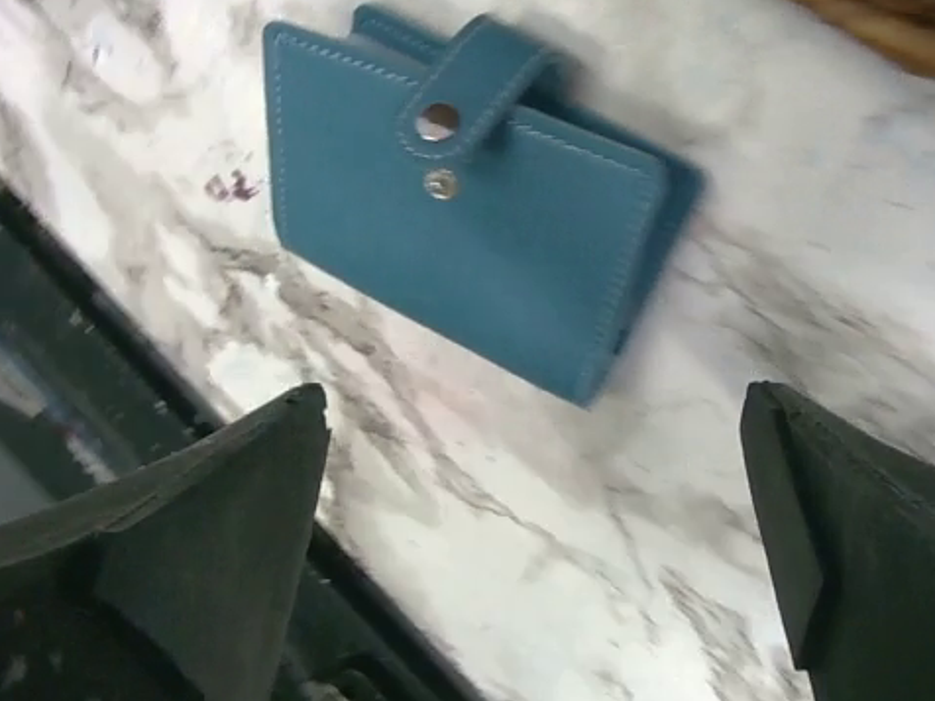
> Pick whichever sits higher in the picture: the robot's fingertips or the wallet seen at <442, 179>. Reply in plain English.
In the picture, the wallet seen at <442, 179> appears higher than the robot's fingertips.
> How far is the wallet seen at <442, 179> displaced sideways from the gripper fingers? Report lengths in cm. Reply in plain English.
With respect to the gripper tips, the lateral displacement of the wallet seen at <442, 179> is 2.5 centimetres left.
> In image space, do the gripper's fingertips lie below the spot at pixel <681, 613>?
No.
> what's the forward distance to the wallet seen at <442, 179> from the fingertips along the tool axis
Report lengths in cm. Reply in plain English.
Only counting the approach direction, the wallet seen at <442, 179> is forward of the fingertip plane by 6.2 centimetres.
